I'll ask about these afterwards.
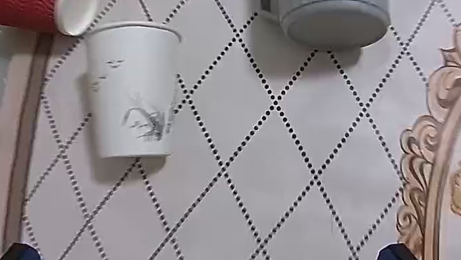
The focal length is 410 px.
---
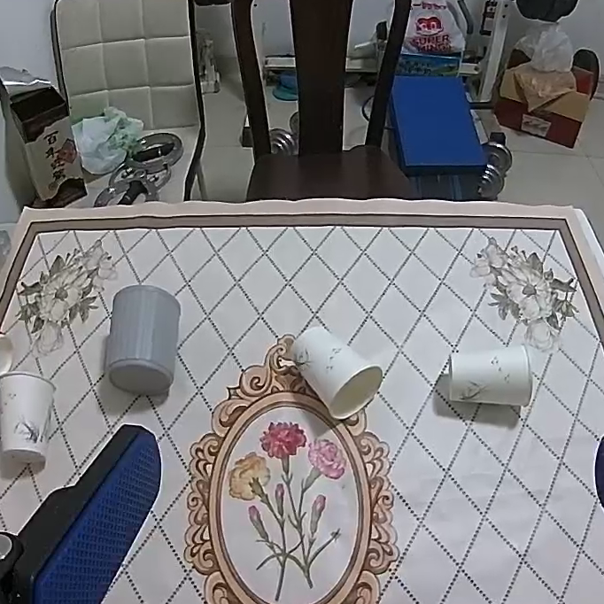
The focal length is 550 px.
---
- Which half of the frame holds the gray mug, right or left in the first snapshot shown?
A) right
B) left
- A
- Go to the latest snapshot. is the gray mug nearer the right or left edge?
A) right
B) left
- B
